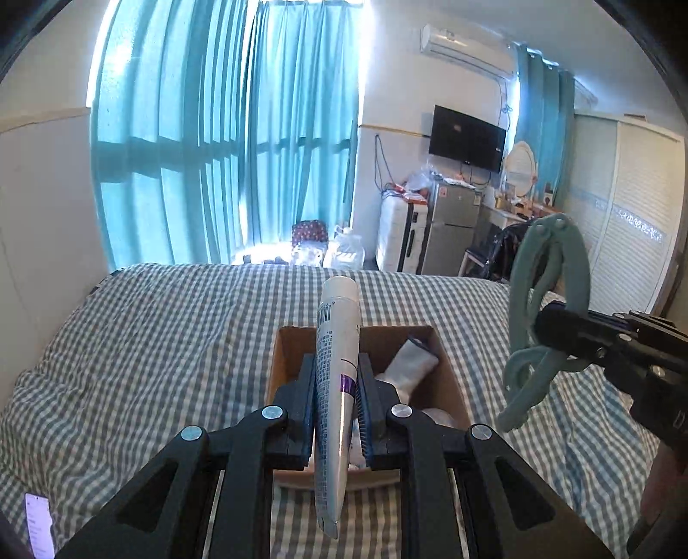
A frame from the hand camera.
distance from camera to the surface at (509,99) = 151 centimetres
camera-to-surface at (482,209) distance = 198 centimetres
estimated depth of the surface at (128,329) = 42 centimetres
sensor-to-surface at (344,283) distance = 12 centimetres
shallower of the surface at (285,103) and the surface at (430,317) = the surface at (430,317)
the surface at (457,145) depth from viewpoint = 176 centimetres
